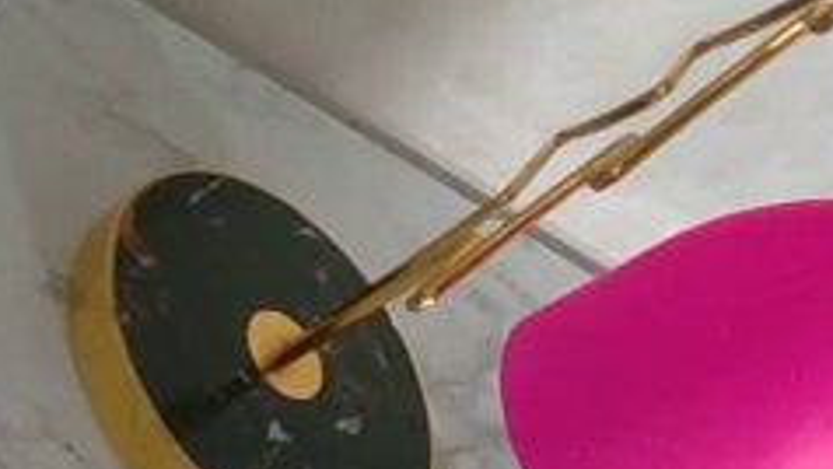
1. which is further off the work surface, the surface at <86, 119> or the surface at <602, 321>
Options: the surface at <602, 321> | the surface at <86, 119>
the surface at <602, 321>
